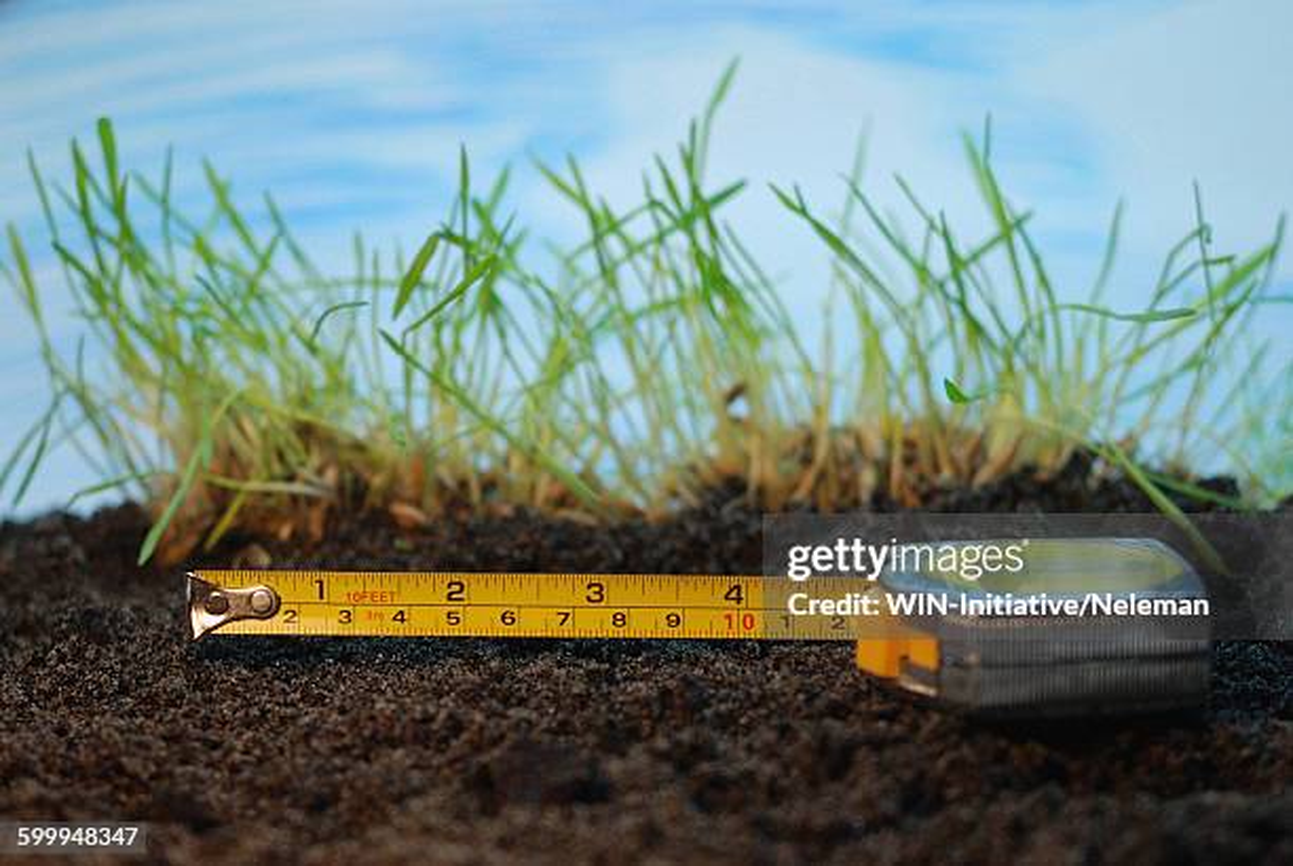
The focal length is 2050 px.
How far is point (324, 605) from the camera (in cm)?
40.6
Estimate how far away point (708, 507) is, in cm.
51.1
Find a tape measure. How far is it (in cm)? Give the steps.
Pixel: (780, 615)
Edges: (189, 590), (1203, 641)
Apparent size = √((1203 − 189)² + (641 − 590)²) = 1015 px
True size ≈ 18.4 cm
Distance = focal length × true size ÷ apparent size = 2050 × 18.4 ÷ 1015 = 37.2 cm
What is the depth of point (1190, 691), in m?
0.343
